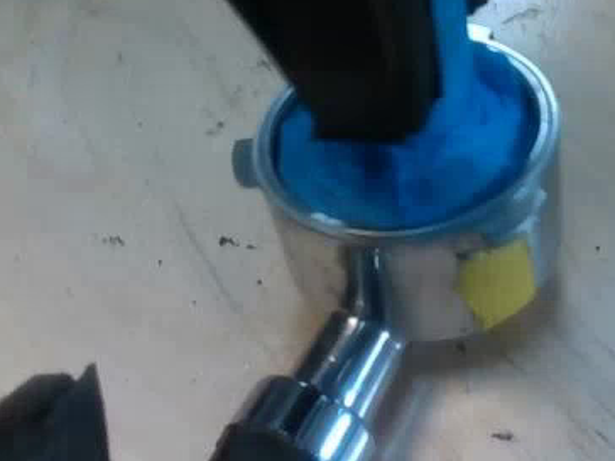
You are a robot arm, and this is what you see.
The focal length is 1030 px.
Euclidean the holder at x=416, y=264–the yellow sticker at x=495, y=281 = 1.7 centimeters
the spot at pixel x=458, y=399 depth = 20.6 centimeters
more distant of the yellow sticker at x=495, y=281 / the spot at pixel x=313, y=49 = the yellow sticker at x=495, y=281
